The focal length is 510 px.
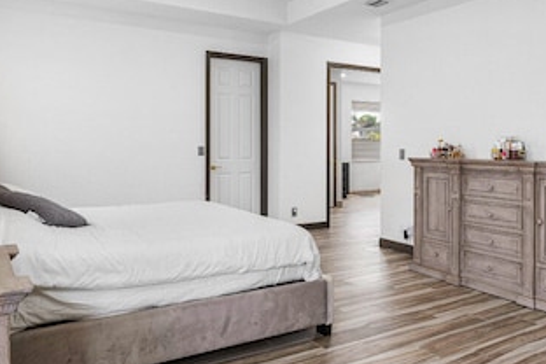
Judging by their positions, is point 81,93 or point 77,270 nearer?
point 77,270

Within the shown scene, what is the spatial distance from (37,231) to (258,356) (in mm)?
1369

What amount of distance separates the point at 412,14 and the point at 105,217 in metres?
3.57

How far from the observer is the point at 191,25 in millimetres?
6258

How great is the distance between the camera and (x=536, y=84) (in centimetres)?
397

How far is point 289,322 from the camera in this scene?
121 inches

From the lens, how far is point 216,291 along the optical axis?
9.54 feet

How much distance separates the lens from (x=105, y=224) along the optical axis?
11.6 feet

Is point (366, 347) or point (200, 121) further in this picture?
point (200, 121)

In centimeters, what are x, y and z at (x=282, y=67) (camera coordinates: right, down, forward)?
(16, -147, 658)

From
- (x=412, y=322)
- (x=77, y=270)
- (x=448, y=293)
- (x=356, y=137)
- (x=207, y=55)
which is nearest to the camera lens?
(x=77, y=270)

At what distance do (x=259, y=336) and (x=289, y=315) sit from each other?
0.21m

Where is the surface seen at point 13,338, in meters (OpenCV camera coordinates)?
(-1.10, 0.68, 2.46)

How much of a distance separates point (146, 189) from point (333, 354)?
3772 millimetres

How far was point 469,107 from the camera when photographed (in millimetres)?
4613

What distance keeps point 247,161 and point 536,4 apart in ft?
13.2

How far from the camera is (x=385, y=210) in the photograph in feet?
18.8

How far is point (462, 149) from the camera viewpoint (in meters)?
4.70

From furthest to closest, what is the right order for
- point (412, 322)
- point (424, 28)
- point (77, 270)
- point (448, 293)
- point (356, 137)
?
point (356, 137) > point (424, 28) > point (448, 293) > point (412, 322) > point (77, 270)

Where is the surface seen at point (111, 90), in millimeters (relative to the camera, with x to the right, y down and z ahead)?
(-1714, -1013, 5906)

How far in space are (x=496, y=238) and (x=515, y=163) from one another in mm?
637

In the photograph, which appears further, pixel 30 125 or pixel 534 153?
pixel 30 125

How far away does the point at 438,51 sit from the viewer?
4931mm
